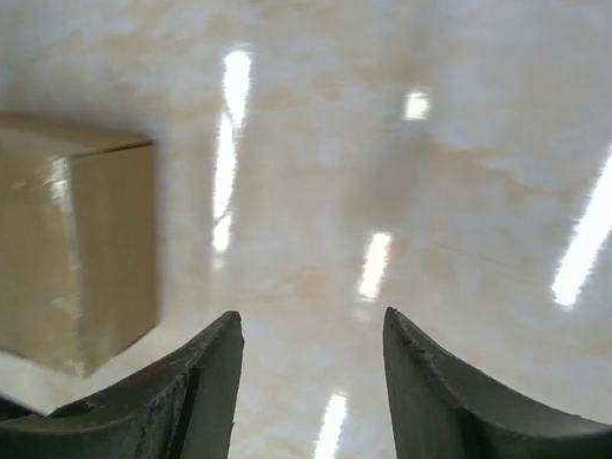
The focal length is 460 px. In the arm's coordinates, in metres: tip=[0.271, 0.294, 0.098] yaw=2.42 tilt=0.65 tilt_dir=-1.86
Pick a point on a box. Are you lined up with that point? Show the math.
Box: at (51, 197)
Where the gripper would land if lowered vertically: (369, 252)
Error right in the picture: about -0.124 m
Error up in the picture: about 0.030 m
Picture right, in the arm's axes = (cos(yaw), sin(yaw)) = (cos(2.42), sin(2.42)) = (-0.751, 0.661)
Picture up, in the arm's axes = (-sin(yaw), cos(yaw)) = (-0.661, -0.751)
Move = error right * picture right + error up * picture up = -0.124 * (-0.751, 0.661) + 0.030 * (-0.661, -0.751) = (0.073, -0.104) m
New position = tip + move = (0.271, 0.294) + (0.073, -0.104) = (0.344, 0.190) m
Distance to move = sqrt(0.073^2 + (-0.104)^2) = 0.127 m
Lined up (within 0.02 m)? 0.127 >= 0.02, so no
